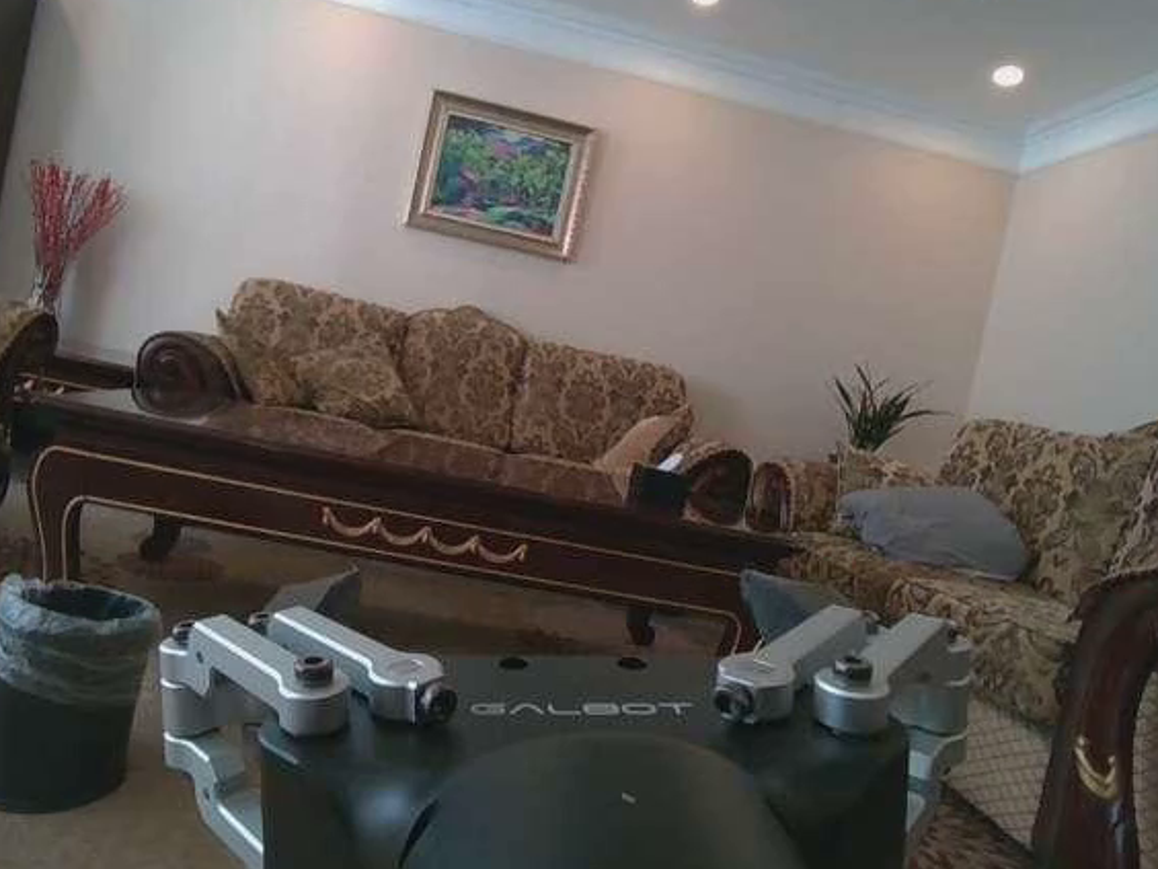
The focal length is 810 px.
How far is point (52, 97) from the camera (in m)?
3.590
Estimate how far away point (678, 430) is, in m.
3.152
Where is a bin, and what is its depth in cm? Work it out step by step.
Location: (56, 691)
Edge pixels: (41, 812), (80, 584)
Apparent size = √((80 − 41)² + (812 − 584)²) = 231 px
Real size ≈ 33.8 cm
Depth = focal length × real size ÷ apparent size = 810 × 33.8 ÷ 231 = 118.5 cm
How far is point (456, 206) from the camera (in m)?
3.804
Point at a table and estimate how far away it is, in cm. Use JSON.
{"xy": [380, 500], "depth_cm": 174.9}
